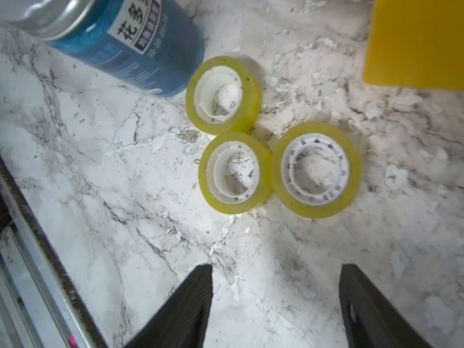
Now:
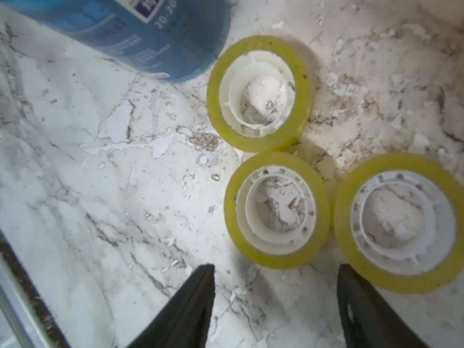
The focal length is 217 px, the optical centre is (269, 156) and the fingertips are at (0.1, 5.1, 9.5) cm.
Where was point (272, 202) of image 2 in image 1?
[237, 174]
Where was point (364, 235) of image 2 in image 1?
[294, 185]
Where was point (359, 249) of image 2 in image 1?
[289, 193]
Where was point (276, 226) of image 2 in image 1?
[240, 191]
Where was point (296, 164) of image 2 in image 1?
[245, 139]
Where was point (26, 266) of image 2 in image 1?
[57, 250]
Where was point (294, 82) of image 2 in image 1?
[241, 83]
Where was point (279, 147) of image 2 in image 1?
[234, 128]
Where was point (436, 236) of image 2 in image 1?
[342, 179]
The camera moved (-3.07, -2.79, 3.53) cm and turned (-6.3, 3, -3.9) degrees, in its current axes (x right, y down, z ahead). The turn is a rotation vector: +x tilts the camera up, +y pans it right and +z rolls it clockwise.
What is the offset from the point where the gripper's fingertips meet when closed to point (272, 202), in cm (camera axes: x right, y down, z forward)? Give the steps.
Match in image 1: (237, 174)
Lens distortion: small
With the camera's turn undone = (237, 174) rotated by (6.3, -3, 3.9) degrees = (225, 148)
Shift in y = 148 − 202 = -54 px
Pixels from centre = 148 − 156 = -8 px
Depth = (focal length × move down − pixels from centre × move ahead) ÷ shift = (217 × (-2.79) − (-8) × 3.53) ÷ (-54) = (-605.43 − (-28.24)) ÷ (-54) = -577.19 ÷ (-54) = 10.7 cm
Right of the camera ≈ 0.1 cm
Down from the camera ≈ 2.1 cm
From the fingertips = (right, down, depth) − fingertips = (0.1, 2.1, 10.7) − (0.1, 5.1, 9.5) = (0.0, -3.0, 1.2) cm
Between the fingers? no
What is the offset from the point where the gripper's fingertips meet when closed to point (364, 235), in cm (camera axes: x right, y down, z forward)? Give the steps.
Match in image 1: (294, 185)
Lens distortion: small
With the camera's turn undone = (294, 185) rotated by (6.3, -3, 3.9) degrees = (281, 162)
Shift in x = 281 − 364 = -83 px
Pixels from centre = 281 − 269 = 12 px
Depth = (focal length × move right − pixels from centre × move ahead) ÷ shift = (217 × (-3.07) − 12 × 3.53) ÷ (-83) = (-666.19 − 42.36) ÷ (-83) = -708.55 ÷ (-83) = 8.5 cm
Right of the camera ≈ 3.7 cm
Down from the camera ≈ 2.9 cm
From the fingertips = (right, down, depth) − fingertips = (3.7, 2.9, 8.5) − (0.1, 5.1, 9.5) = (3.6, -2.2, -1.0) cm
Between the fingers? no
